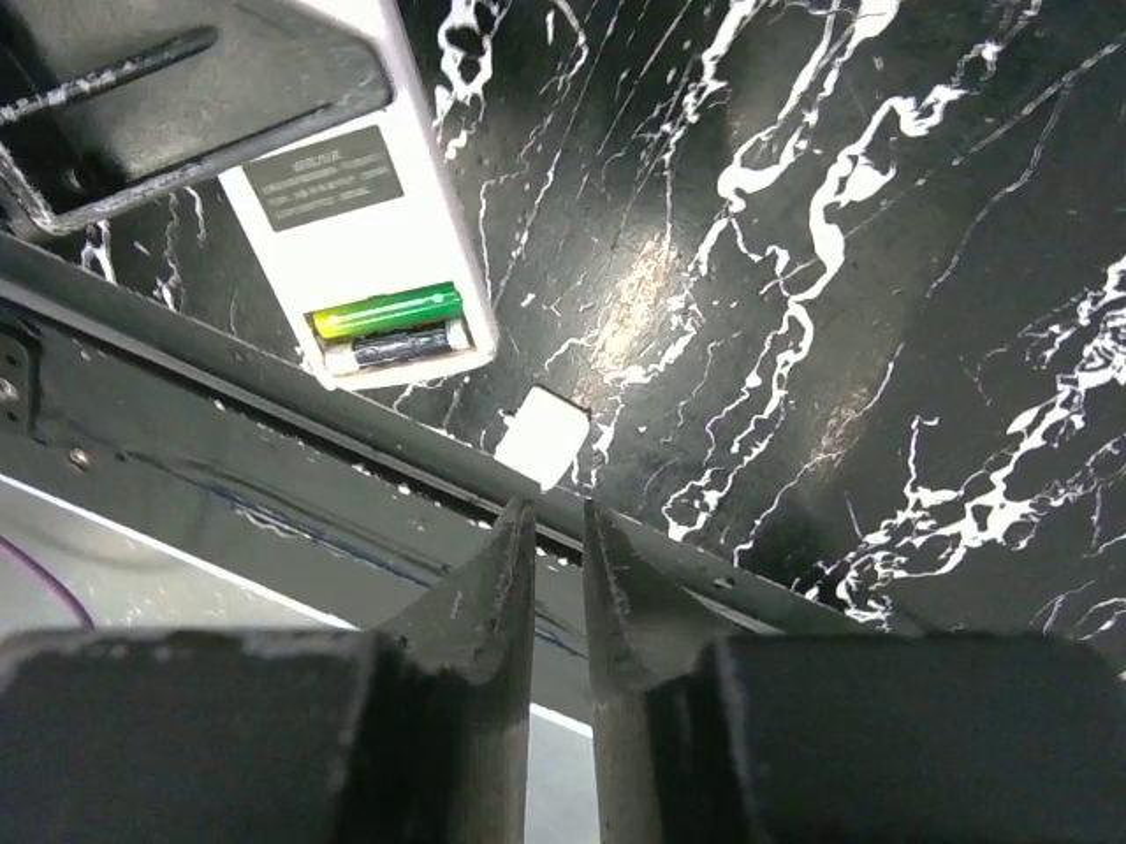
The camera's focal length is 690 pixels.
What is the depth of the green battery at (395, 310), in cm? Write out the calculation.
True size ≈ 4.2 cm
Opposite edges: (313, 326), (460, 298)
Apparent size = √((460 − 313)² + (326 − 298)²) = 150 px
Distance = focal length × true size ÷ apparent size = 690 × 4.2 ÷ 150 = 19.3 cm
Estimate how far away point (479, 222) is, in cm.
31.6
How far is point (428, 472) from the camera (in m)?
0.391
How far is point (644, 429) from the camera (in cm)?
35.3
